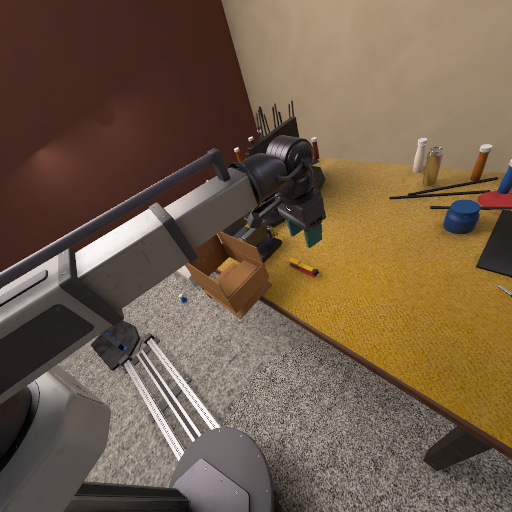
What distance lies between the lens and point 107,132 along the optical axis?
2183 mm

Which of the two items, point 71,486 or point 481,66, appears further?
point 481,66

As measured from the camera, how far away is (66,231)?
221.4 centimetres

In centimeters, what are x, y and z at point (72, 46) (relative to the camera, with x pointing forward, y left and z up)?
(185.5, 140.1, 159.9)

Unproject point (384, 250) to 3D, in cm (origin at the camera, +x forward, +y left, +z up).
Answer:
(89.5, -47.3, 2.0)

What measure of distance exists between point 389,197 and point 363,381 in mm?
925

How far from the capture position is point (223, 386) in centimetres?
144.8

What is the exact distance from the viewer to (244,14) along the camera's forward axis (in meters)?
2.415

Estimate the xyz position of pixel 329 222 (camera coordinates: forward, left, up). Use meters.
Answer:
(1.089, -0.329, 0.150)

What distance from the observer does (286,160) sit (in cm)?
40.2

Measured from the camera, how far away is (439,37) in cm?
164.6

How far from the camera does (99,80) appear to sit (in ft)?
6.654

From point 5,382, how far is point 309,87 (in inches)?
117.48

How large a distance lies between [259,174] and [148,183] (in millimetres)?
2555

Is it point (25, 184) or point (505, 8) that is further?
point (25, 184)

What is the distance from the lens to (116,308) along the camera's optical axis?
33.6cm

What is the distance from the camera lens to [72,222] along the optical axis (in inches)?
87.50

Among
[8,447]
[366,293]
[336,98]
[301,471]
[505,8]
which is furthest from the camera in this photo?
[336,98]

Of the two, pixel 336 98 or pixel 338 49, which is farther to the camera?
pixel 336 98

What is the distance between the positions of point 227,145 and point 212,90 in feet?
1.947

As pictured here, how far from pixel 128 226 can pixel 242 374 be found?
1.352 m

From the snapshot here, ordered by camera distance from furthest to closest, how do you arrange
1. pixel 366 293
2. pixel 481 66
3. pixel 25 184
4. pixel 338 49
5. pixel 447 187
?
1. pixel 338 49
2. pixel 25 184
3. pixel 481 66
4. pixel 447 187
5. pixel 366 293

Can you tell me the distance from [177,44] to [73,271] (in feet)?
9.656
